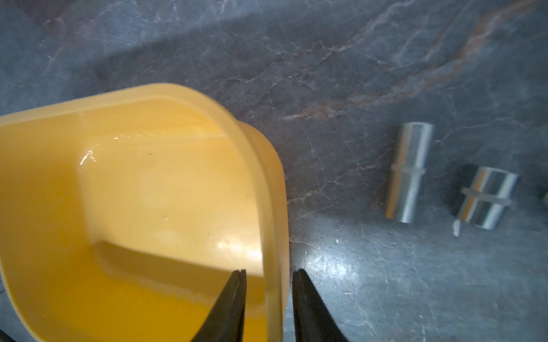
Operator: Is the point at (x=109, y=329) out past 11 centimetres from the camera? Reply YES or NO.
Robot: YES
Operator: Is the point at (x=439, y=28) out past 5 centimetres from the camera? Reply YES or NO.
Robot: YES
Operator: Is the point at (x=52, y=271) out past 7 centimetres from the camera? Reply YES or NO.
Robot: YES
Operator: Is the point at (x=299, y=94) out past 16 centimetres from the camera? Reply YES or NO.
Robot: NO
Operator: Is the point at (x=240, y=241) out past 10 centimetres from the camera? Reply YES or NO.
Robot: YES
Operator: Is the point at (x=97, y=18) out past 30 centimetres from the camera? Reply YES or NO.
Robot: NO
